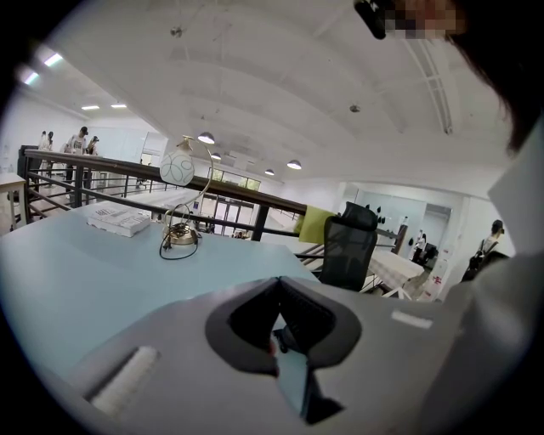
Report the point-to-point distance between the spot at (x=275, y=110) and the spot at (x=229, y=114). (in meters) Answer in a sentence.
They're about 1.45 m apart.
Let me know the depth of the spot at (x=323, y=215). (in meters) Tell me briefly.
0.92 m or so.
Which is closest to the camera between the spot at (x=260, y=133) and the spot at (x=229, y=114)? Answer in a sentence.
The closer one is the spot at (x=229, y=114).
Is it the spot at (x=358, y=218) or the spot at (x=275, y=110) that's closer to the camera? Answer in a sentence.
The spot at (x=358, y=218) is closest.
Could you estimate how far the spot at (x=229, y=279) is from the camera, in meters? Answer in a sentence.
It's about 0.34 m away.
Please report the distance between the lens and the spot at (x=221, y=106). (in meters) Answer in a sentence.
It's 2.84 m away.
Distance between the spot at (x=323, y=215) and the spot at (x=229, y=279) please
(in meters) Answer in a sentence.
It comes to 0.79 m.
